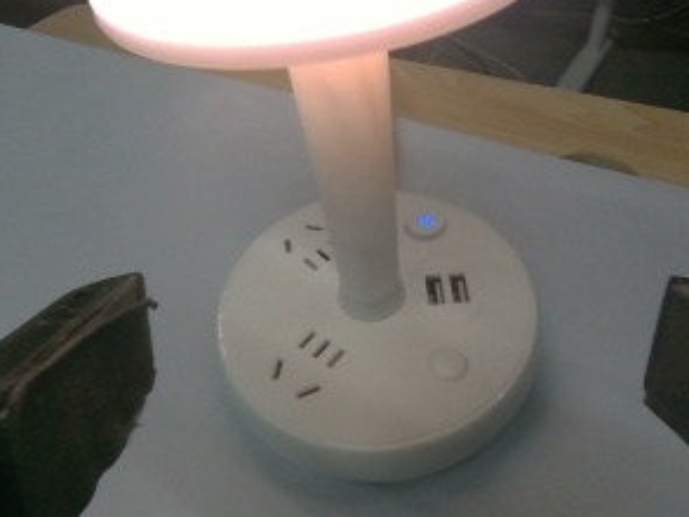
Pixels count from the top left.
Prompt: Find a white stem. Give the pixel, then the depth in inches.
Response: (353, 184), 5.3 inches

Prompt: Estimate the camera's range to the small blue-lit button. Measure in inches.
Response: Somewhere near 8.0 inches.

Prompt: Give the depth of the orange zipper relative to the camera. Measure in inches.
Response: There isn't an orange zipper in this view.

